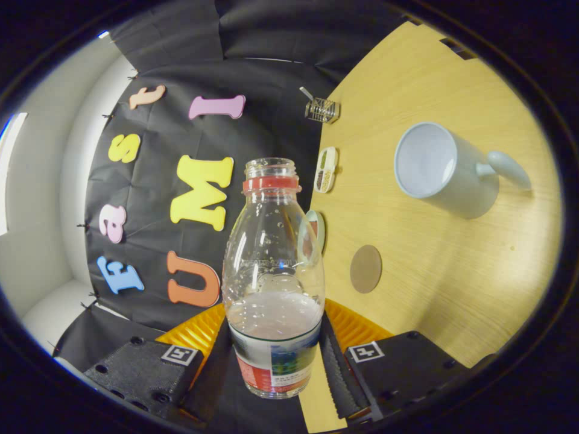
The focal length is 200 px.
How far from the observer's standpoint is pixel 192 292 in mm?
834

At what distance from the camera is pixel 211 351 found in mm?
69

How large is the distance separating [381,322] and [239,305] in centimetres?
26.3

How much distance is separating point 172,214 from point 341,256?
76.1 centimetres

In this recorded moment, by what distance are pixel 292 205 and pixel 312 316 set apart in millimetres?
69

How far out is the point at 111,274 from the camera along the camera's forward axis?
80.5cm

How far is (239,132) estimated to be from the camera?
2.557 feet

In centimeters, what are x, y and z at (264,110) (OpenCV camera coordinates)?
(-10.2, -56.3, 77.5)

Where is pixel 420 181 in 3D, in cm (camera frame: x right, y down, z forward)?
(9.9, -3.2, 12.4)

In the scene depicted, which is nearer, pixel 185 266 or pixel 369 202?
pixel 369 202

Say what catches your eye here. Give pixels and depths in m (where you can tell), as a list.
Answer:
- small white square tag (180,354): 0.054 m
- cup (439,169)
- bottle (273,270): 0.089 m
- toothed strip (334,367): 0.063 m
- table (460,284)

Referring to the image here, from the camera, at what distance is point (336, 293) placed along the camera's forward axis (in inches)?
16.73

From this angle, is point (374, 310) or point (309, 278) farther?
point (374, 310)

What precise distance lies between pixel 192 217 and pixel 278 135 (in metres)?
0.56

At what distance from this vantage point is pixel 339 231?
0.48 m

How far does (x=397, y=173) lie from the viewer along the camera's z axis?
0.459ft

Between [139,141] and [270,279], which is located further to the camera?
[139,141]

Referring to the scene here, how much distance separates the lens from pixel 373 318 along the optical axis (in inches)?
10.27
